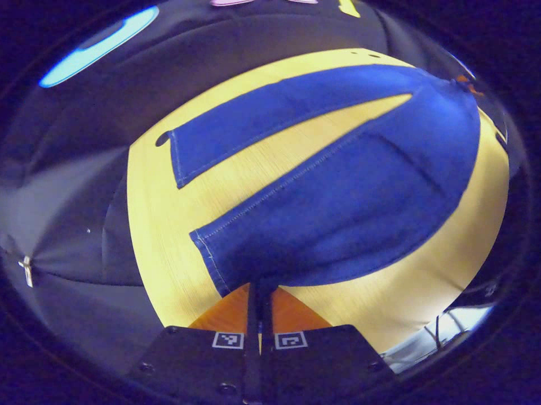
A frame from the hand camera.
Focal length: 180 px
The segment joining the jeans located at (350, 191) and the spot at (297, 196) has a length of 5.8 cm.
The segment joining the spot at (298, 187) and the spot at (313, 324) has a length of 15.4 cm.
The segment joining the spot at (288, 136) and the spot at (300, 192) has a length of 9.1 cm.
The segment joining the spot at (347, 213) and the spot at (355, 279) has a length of 7.7 cm.
